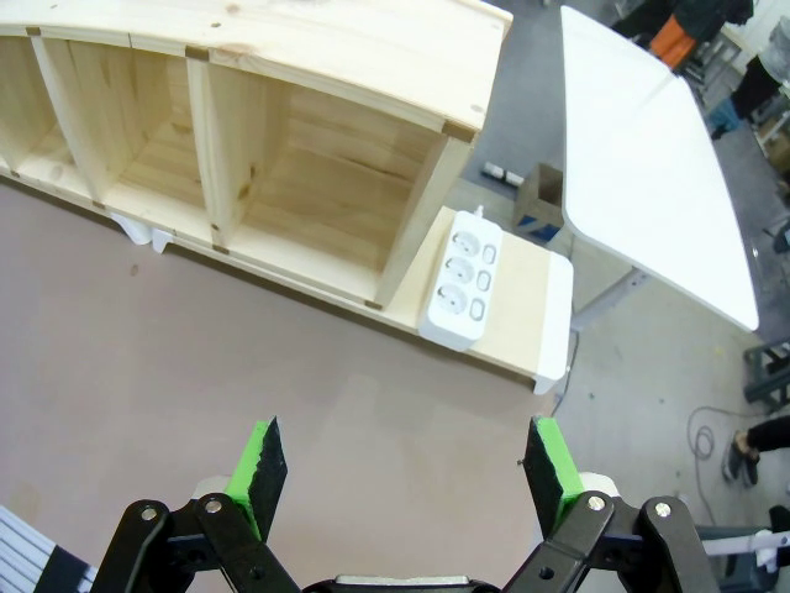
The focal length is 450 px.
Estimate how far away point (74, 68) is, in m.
0.308
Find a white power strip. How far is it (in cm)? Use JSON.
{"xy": [459, 299], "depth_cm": 50.3}
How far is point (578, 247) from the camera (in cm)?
194.2
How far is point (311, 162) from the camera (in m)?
0.559
